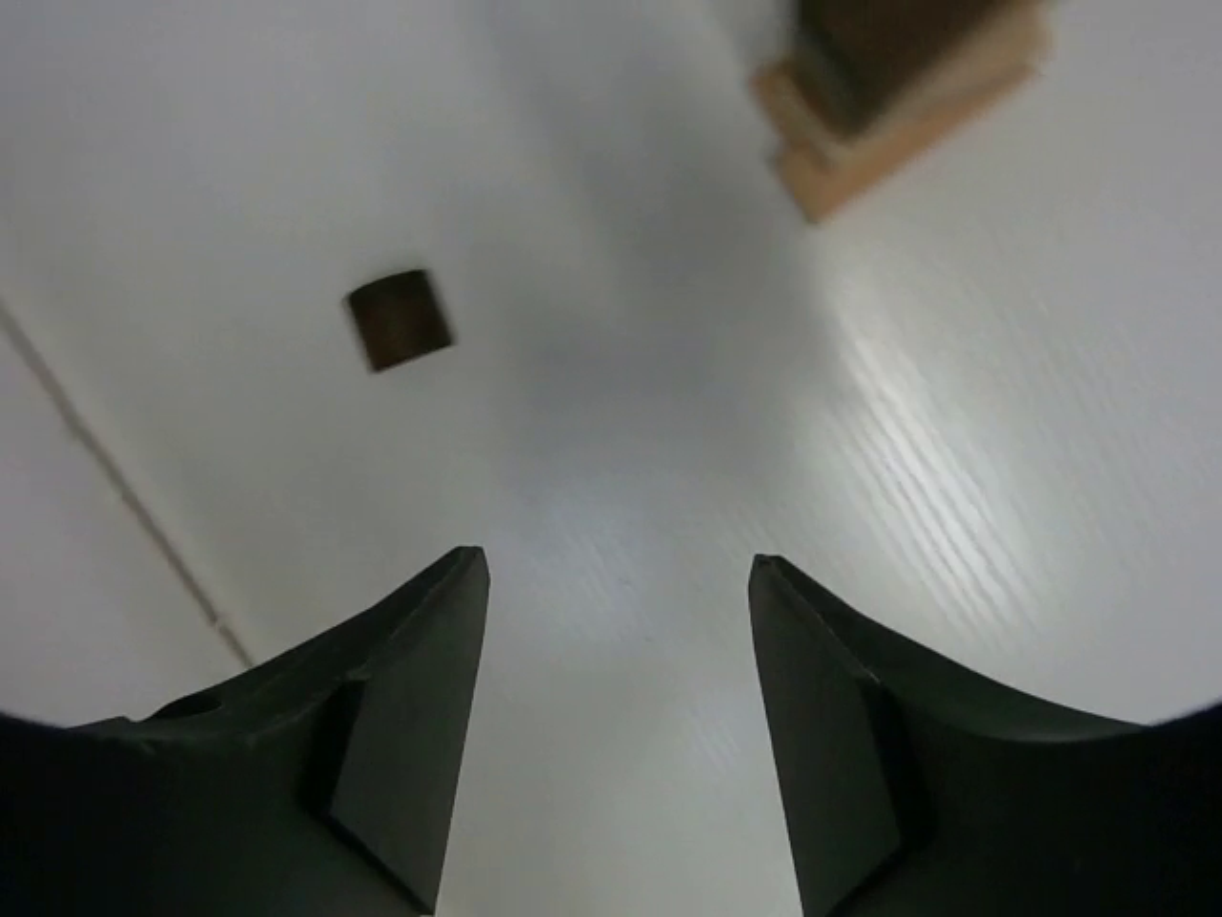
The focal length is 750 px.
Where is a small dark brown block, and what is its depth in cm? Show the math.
Position in the image: (401, 323)
Endpoints: (357, 333), (440, 303)
Size in the image = √((440 − 357)² + (333 − 303)²) = 88 px
Actual size ≈ 3.2 cm
Depth = focal length × actual size ÷ size in the image = 750 × 3.2 ÷ 88 = 27.3 cm
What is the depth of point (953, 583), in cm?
26.7
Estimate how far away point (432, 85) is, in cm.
26.1
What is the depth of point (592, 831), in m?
0.317
